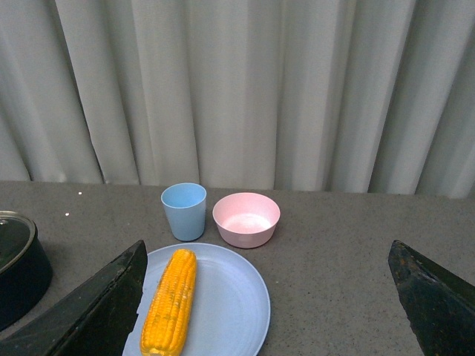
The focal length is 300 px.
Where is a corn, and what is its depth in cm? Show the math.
Location: (169, 302)
Edges: (152, 300), (190, 307)
Apparent size = √((190 - 152)² + (307 - 300)²) = 39 px
Physical size ≈ 4.9 cm
Distance from the camera = focal length · physical size / apparent size = 300 · 4.9 / 39 = 37.7 cm
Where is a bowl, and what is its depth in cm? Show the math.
Location: (246, 218)
Edges: (214, 220), (278, 220)
Apparent size = 278 - 214 = 64 px
Physical size ≈ 11.5 cm
Distance from the camera = focal length · physical size / apparent size = 300 · 11.5 / 64 = 53.9 cm
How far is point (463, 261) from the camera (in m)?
0.48
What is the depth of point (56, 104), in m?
0.59
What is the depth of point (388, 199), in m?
0.64
